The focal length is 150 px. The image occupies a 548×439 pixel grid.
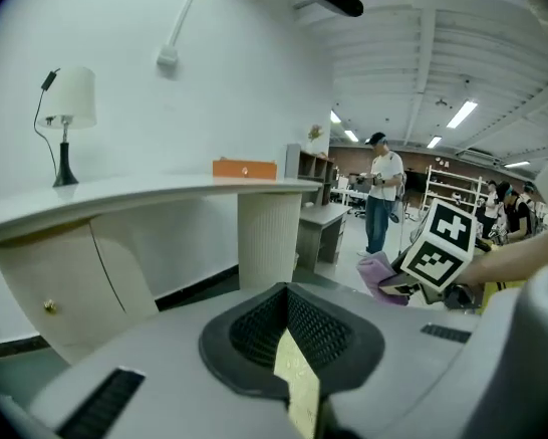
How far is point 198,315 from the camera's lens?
2.75 inches

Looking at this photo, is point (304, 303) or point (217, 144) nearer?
point (304, 303)

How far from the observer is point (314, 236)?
4.177 ft

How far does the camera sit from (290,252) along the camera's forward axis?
0.685 metres

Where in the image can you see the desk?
[138, 195]

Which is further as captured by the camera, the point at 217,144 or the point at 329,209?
the point at 329,209

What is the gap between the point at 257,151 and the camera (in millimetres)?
1034

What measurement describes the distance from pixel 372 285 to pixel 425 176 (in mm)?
5920

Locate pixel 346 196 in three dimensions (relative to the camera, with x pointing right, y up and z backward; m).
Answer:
(1.925, 0.602, -3.719)

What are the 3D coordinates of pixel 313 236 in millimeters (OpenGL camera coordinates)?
(341, -150, -1281)

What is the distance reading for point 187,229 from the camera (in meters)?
0.790

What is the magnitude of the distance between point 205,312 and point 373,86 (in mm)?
3476

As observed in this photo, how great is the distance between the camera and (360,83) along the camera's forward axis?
1847 millimetres

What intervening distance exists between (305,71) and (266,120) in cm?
88.0

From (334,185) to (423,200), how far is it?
10.855ft

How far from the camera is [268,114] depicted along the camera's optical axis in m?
1.000

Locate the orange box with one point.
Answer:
(243, 168)

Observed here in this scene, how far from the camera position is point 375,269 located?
24.3 cm

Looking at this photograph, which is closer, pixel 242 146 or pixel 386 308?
pixel 386 308
